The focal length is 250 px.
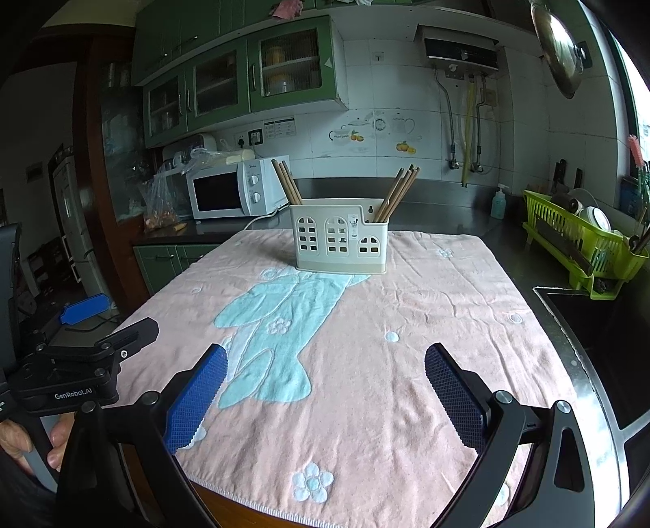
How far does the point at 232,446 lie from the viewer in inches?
8.13

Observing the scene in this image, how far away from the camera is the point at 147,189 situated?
1086 millimetres

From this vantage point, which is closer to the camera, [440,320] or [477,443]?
[477,443]

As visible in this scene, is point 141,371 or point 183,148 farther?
point 183,148

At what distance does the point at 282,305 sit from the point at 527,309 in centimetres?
46.3

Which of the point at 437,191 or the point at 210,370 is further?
the point at 437,191

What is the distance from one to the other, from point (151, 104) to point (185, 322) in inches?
53.67

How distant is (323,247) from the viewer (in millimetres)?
505

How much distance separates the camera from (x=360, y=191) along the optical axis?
121.6 cm

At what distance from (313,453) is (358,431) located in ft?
0.174

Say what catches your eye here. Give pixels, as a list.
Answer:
- sink (585, 316)

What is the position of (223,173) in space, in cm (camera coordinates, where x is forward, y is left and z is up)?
(96.8, 44.0, 45.0)

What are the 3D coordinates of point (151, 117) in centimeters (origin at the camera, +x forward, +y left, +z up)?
(93.4, 96.4, 88.9)

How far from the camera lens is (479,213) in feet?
3.281

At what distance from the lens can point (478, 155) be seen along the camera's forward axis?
0.952 metres

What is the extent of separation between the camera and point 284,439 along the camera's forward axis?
217 millimetres

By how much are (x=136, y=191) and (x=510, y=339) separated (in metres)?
1.784

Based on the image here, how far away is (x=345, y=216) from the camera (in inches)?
18.15
